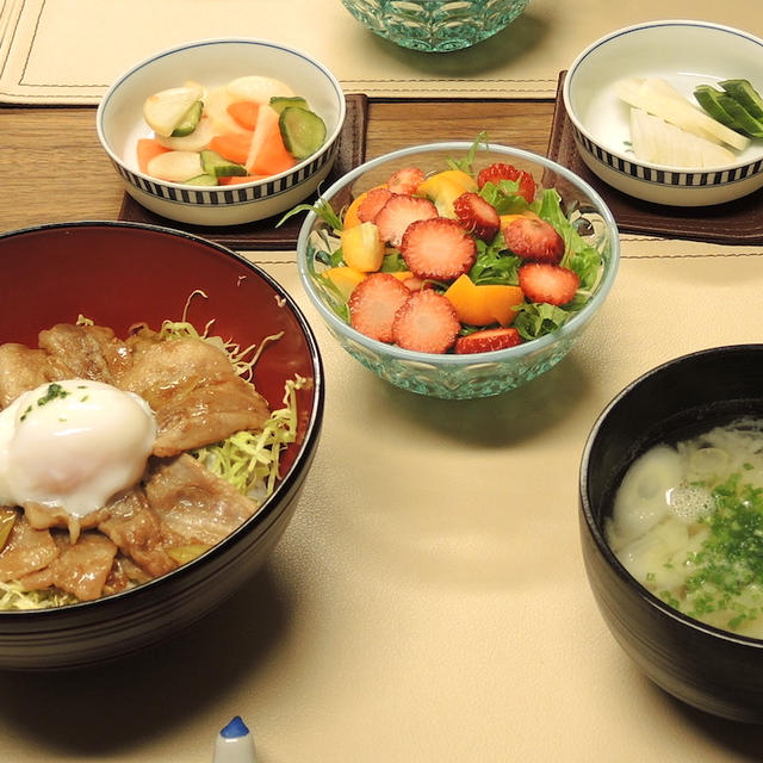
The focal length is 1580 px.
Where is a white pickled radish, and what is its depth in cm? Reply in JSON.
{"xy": [676, 110], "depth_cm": 74.1}
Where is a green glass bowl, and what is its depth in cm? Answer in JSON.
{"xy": [476, 364], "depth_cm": 60.7}
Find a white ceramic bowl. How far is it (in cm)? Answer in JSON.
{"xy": [213, 74], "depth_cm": 79.4}
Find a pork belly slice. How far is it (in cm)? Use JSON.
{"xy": [192, 394], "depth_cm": 59.9}
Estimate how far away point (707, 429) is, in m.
0.57
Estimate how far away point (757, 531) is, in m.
0.54
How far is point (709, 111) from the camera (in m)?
0.74
